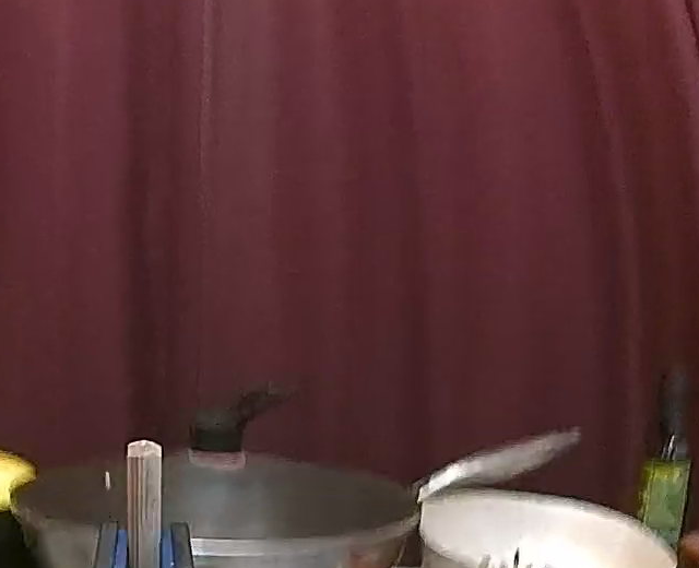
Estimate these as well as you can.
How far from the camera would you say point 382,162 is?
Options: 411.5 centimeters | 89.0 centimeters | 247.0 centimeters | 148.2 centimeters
89.0 centimeters
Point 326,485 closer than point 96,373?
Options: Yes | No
Yes
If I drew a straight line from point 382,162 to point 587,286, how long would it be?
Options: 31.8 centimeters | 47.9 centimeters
31.8 centimeters
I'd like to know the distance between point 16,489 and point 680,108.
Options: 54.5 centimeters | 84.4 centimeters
84.4 centimeters
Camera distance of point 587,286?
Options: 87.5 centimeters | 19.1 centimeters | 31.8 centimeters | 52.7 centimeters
87.5 centimeters
